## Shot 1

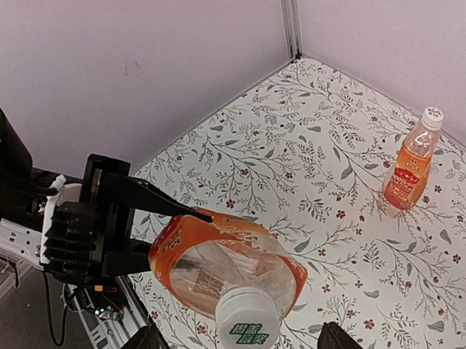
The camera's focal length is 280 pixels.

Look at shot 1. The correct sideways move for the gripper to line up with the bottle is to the right.
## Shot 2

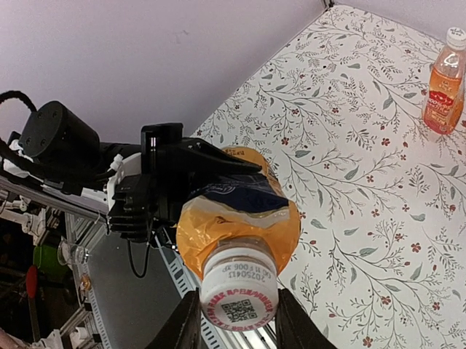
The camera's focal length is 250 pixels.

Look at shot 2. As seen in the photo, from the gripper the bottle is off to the right.
